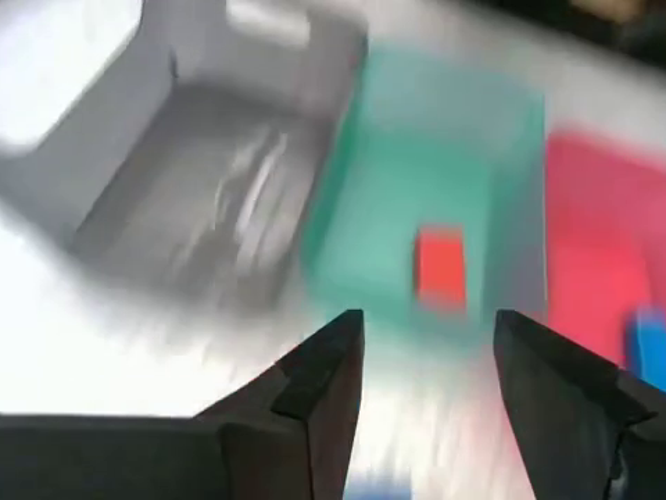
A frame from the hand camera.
Query: The point at (536, 197) is how far from the camera (centimetres)?
Result: 25.2
Query: The point at (659, 199) is how far from the camera (centimetres)?
Result: 30.2
Query: The point at (96, 388) is how far from the camera (centimetres)?
Result: 23.4
Query: The point at (131, 150) is how far from the camera (centimetres)?
Result: 30.1
Query: The point at (321, 418) is how far from the camera (centimetres)?
Result: 6.6
Query: The point at (60, 77) is how far from the camera (centimetres)?
Result: 32.8
Query: How far are the point at (131, 150) and the point at (96, 388) from each other (centimetres)?
Result: 14.9
